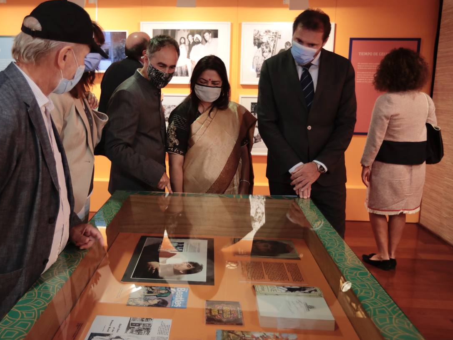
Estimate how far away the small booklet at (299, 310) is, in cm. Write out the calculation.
Edge pixels: (257, 310), (332, 313)
Actual size ≈ 21.7 cm
Size in the image = √((332 - 257)² + (313 - 310)²) = 75 px
Focal length ≈ 430 px
Distance from the camera = focal length · actual size / size in the image = 430 · 21.7 / 75 = 124.4 cm
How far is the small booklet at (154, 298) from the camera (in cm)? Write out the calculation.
Edge pixels: (129, 295), (188, 298)
Actual size ≈ 18.0 cm
Size in the image = √((188 - 129)² + (298 - 295)²) = 59 px
Distance from the camera = focal length · actual size / size in the image = 430 · 18.0 / 59 = 131.2 cm
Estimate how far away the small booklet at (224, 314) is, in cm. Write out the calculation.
Edge pixels: (204, 312), (242, 313)
Actual size ≈ 10.9 cm
Size in the image = √((242 - 204)² + (313 - 312)²) = 38 px
Distance from the camera = focal length · actual size / size in the image = 430 · 10.9 / 38 = 123.3 cm
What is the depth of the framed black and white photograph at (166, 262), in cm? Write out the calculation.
Edge pixels: (129, 262), (214, 265)
Actual size ≈ 31.4 cm
Size in the image = √((214 - 129)² + (265 - 262)²) = 85 px
Distance from the camera = focal length · actual size / size in the image = 430 · 31.4 / 85 = 158.8 cm
